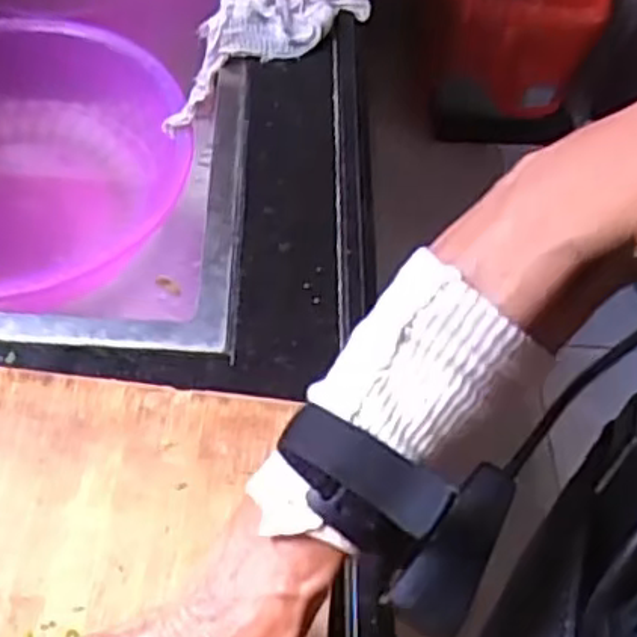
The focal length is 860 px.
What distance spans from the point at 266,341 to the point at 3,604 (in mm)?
224

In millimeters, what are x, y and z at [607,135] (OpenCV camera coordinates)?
(105, -68, 324)

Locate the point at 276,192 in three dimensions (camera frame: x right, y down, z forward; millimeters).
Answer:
(-32, -97, 655)

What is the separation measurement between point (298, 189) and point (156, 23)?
0.402 metres

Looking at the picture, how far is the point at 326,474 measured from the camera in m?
0.329

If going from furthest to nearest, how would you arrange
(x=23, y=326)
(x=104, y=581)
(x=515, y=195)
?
(x=23, y=326) > (x=104, y=581) > (x=515, y=195)

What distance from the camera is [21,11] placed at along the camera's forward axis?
2.864 ft

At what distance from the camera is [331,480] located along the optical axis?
0.329 m

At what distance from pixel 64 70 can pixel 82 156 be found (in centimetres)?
10.0

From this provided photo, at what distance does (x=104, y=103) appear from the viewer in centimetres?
94.4

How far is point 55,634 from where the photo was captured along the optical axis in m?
0.442

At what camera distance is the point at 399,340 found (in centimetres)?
33.2

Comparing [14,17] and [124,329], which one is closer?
[124,329]

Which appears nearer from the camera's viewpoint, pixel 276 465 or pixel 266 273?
pixel 276 465

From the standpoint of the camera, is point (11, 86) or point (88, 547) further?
point (11, 86)

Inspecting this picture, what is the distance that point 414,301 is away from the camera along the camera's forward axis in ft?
1.100

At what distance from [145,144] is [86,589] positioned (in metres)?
0.544

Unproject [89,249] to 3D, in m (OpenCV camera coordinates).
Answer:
(-0.237, -0.071, 0.871)

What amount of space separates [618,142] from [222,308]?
330mm

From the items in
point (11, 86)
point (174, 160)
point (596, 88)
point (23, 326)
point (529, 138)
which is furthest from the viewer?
point (529, 138)

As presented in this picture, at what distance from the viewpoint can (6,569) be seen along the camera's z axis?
1.502 feet

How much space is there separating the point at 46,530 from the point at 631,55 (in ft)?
4.668

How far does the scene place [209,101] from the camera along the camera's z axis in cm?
78.3
